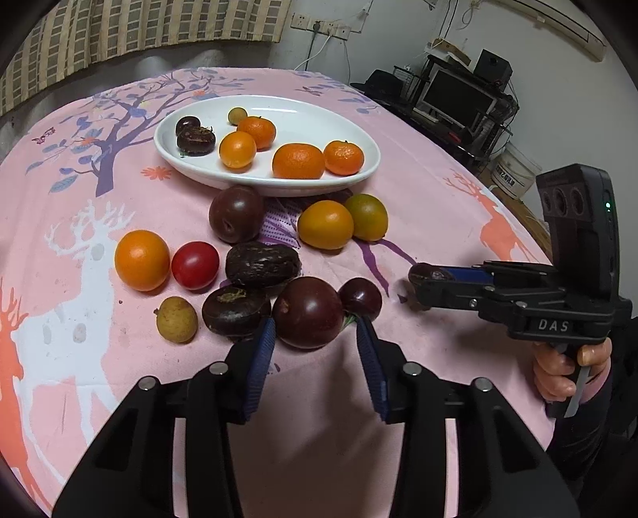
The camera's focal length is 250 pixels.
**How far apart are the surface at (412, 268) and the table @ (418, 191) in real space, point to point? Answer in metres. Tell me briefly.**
The segment joining the surface at (412, 268) and the table @ (418, 191) has a length of 0.163 m.

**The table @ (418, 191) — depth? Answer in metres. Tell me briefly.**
Relative to the camera, the table @ (418, 191) sits at a depth of 0.284 m.

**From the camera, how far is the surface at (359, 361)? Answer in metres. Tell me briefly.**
From the viewpoint of this photo, the surface at (359, 361) is 0.138 m away.

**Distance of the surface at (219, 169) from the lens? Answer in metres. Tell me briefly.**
The surface at (219, 169) sits 0.209 m from the camera.

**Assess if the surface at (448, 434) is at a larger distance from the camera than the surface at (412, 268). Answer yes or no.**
no

